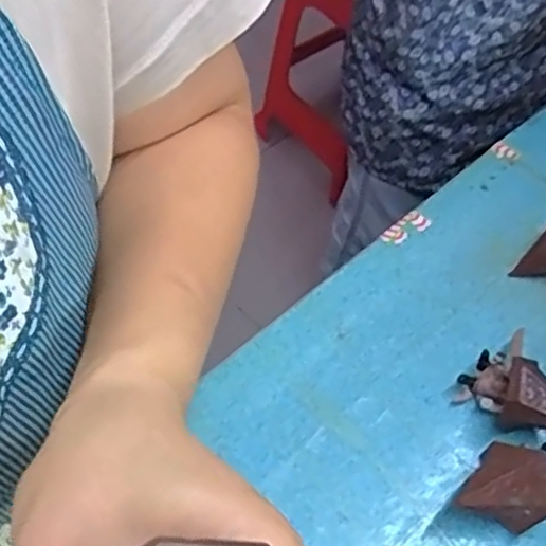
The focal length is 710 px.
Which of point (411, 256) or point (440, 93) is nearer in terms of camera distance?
point (411, 256)

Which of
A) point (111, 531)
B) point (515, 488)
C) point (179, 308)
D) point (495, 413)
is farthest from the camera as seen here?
point (495, 413)

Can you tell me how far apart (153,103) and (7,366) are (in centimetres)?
13.2

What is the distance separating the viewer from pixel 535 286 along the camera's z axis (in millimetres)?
692

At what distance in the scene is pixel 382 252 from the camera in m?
0.710

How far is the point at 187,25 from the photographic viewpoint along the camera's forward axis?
0.919 feet

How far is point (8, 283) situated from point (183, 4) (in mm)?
127

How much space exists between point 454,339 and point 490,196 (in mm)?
192

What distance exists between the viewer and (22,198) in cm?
22.7

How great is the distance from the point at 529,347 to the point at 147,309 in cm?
48.1

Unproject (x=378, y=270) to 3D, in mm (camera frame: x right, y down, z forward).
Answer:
(102, -2, 698)

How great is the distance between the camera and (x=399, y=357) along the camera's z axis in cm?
64.1

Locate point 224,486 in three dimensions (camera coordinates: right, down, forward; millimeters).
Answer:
(-13, 56, 182)

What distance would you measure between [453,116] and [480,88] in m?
0.047

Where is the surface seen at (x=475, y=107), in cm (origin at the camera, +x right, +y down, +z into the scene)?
(25.8, -21.0, 93.9)

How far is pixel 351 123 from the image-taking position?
103.1cm

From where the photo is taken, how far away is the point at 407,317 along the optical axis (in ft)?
2.178

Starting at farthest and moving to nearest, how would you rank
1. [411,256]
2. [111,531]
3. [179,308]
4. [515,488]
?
[411,256]
[515,488]
[179,308]
[111,531]

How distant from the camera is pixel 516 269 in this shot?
2.293 ft

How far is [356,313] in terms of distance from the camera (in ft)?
2.172

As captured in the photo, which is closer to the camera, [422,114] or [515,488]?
[515,488]

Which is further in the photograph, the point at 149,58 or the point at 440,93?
the point at 440,93

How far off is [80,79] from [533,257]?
21.26 inches
